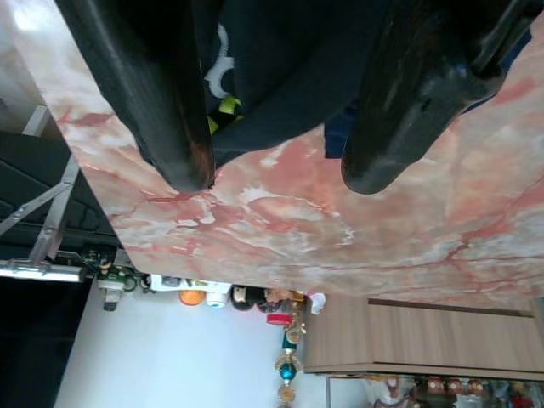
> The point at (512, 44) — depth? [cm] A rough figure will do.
Close to 6 centimetres.
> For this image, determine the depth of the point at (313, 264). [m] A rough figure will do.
Roughly 0.57 metres from the viewpoint.
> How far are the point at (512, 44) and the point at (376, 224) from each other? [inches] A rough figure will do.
Roughly 14 inches.
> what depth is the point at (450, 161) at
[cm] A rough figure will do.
I'd estimate 29 centimetres.
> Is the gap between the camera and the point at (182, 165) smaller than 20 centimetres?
yes
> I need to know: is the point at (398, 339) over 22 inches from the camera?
yes
